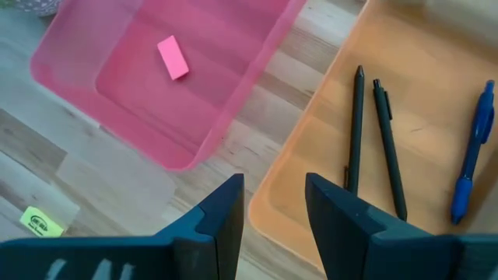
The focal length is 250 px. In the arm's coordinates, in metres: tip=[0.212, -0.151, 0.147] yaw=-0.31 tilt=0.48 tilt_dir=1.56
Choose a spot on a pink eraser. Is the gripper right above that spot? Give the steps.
Pink eraser: at (172, 57)
Spot straight below the gripper: (286, 172)
Gap right in the picture ~ -0.125 m
Gap up in the picture ~ 0.128 m
Picture right, in the arm's axes = (cos(yaw), sin(yaw)) = (cos(-0.31), sin(-0.31)) = (0.952, -0.305)
Picture up, in the arm's axes = (-sin(yaw), cos(yaw)) = (0.305, 0.952)
Move = gap right * picture right + gap up * picture up = -0.125 * (0.952, -0.305) + 0.128 * (0.305, 0.952) = (-0.080, 0.160) m
Target = tip + move = (0.212, -0.151) + (-0.080, 0.160) = (0.132, 0.009) m
Distance to move = sqrt((-0.080)**2 + 0.160**2) = 0.179 m
Lined up (within 0.02 m)? 0.179 >= 0.02, so no
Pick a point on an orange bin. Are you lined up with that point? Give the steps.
Orange bin: at (405, 78)
Spot straight below the gripper: (286, 172)
Gap right in the picture ~ 0.123 m
Gap up in the picture ~ 0.098 m
Picture right, in the arm's axes = (cos(yaw), sin(yaw)) = (cos(-0.31), sin(-0.31)) = (0.952, -0.305)
Picture up, in the arm's axes = (-sin(yaw), cos(yaw)) = (0.305, 0.952)
Move = gap right * picture right + gap up * picture up = 0.123 * (0.952, -0.305) + 0.098 * (0.305, 0.952) = (0.147, 0.056) m
Target = tip + move = (0.212, -0.151) + (0.147, 0.056) = (0.359, -0.095) m
Distance to move = sqrt(0.147**2 + 0.056**2) = 0.157 m
Lined up (within 0.02 m)? 0.157 >= 0.02, so no
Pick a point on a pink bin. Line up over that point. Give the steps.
Pink bin: at (195, 102)
Spot straight below the gripper: (286, 172)
Gap right in the picture ~ -0.100 m
Gap up in the picture ~ 0.079 m
Picture right, in the arm's axes = (cos(yaw), sin(yaw)) = (cos(-0.31), sin(-0.31)) = (0.952, -0.305)
Picture up, in the arm's axes = (-sin(yaw), cos(yaw)) = (0.305, 0.952)
Move = gap right * picture right + gap up * picture up = -0.100 * (0.952, -0.305) + 0.079 * (0.305, 0.952) = (-0.071, 0.106) m
Target = tip + move = (0.212, -0.151) + (-0.071, 0.106) = (0.141, -0.045) m
Distance to move = sqrt((-0.071)**2 + 0.106**2) = 0.128 m
Lined up already (within 0.02 m)? 0.128 >= 0.02, so no
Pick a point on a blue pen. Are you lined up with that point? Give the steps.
Blue pen: at (471, 156)
Spot straight below the gripper: (286, 172)
Gap right in the picture ~ 0.176 m
Gap up in the picture ~ 0.017 m
Picture right, in the arm's axes = (cos(yaw), sin(yaw)) = (cos(-0.31), sin(-0.31)) = (0.952, -0.305)
Picture up, in the arm's axes = (-sin(yaw), cos(yaw)) = (0.305, 0.952)
Move = gap right * picture right + gap up * picture up = 0.176 * (0.952, -0.305) + 0.017 * (0.305, 0.952) = (0.173, -0.037) m
Target = tip + move = (0.212, -0.151) + (0.173, -0.037) = (0.385, -0.188) m
Distance to move = sqrt(0.173**2 + (-0.037)**2) = 0.177 m
Lined up (within 0.02 m)? 0.177 >= 0.02, so no
